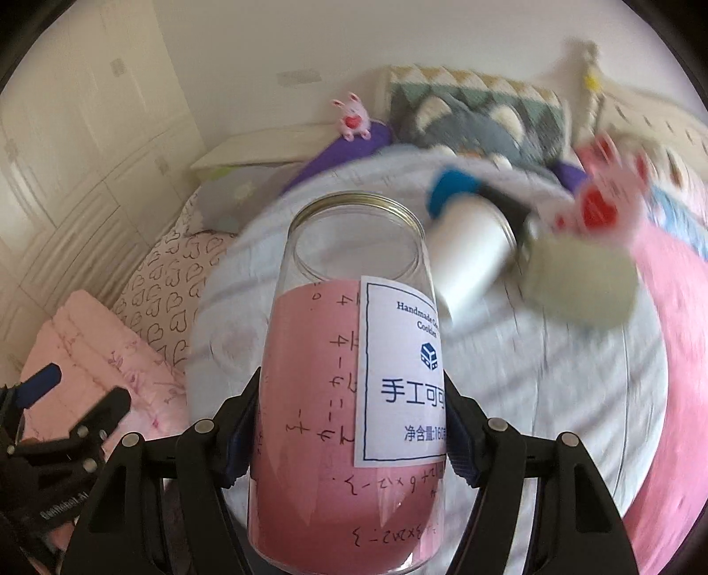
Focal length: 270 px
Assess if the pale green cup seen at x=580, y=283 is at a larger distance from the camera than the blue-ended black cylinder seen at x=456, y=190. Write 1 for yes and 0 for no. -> 0
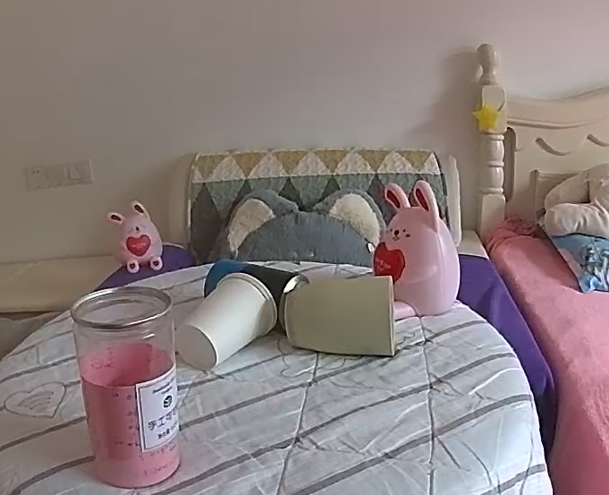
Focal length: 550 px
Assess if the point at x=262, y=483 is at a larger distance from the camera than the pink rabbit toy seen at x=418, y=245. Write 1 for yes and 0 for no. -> 0
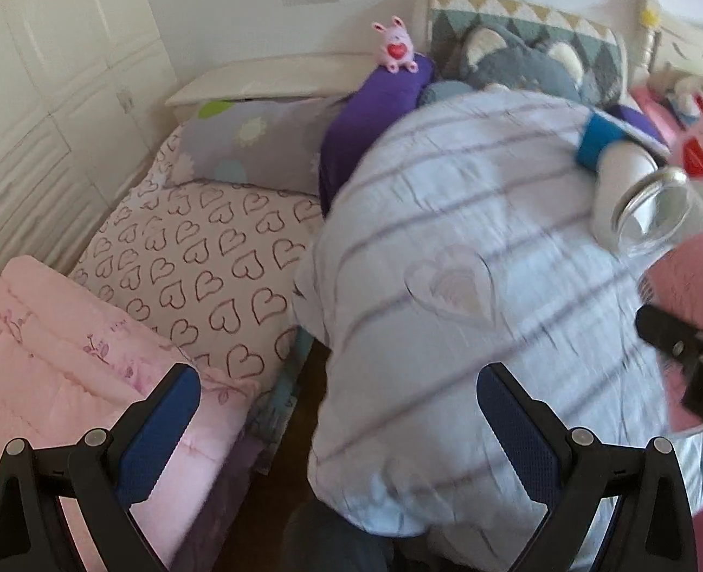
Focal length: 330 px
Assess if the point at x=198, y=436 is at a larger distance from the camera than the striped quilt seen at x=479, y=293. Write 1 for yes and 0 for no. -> 1
